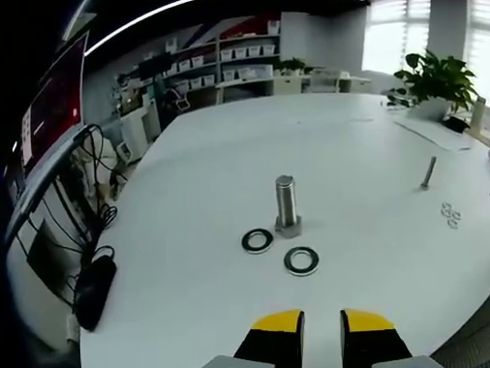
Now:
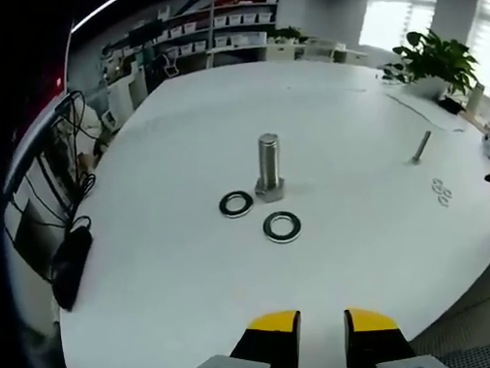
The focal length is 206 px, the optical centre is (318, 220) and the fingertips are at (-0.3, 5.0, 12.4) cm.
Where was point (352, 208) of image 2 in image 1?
[366, 239]
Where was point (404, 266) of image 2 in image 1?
[416, 290]
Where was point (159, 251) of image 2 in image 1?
[183, 283]
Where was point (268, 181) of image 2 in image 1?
[286, 219]
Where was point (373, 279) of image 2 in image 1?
[387, 303]
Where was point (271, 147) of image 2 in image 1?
[287, 189]
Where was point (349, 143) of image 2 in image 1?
[359, 176]
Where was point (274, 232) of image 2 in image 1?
[294, 266]
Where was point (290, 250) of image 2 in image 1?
[310, 282]
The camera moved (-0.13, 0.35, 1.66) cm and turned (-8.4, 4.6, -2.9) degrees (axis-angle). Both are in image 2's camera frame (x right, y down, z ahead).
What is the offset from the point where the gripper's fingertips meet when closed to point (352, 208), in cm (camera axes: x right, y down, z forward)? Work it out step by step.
Match in image 1: (366, 239)
Lens distortion: small
Without the rotation = (366, 239) rotated by (8.4, -4.6, 2.9) degrees = (348, 211)
Parallax in x = 348 - 352 = -4 px, too small to triangulate
Depth by eye ≈ 22.6 cm
Right of the camera = (x - centre x) * depth / focal length = (352 - 318) * 22.6 / 206 = 3.7 cm
Down from the camera = (y - centre y) * depth / focal length = (208 - 220) * 22.6 / 206 = -1.3 cm
From the fingertips = (right, down, depth) - fingertips = (3.7, -1.3, 22.6) - (-0.3, 5.0, 12.4) = (4.0, -6.3, 10.2) cm
Would closing now pinch that exact spot? no
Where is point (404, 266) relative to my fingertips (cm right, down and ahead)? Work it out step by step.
Match in image 1: (416, 290)
Lens distortion: too large to triangulate
Depth by eye ≈ 18.7 cm
Right of the camera ≈ 8.4 cm
Down from the camera ≈ 4.5 cm
From the fingertips = (right, down, depth) - fingertips = (8.4, 4.5, 18.7) - (-0.3, 5.0, 12.4) = (8.7, -0.5, 6.3) cm
Would closing now pinch that exact spot? no
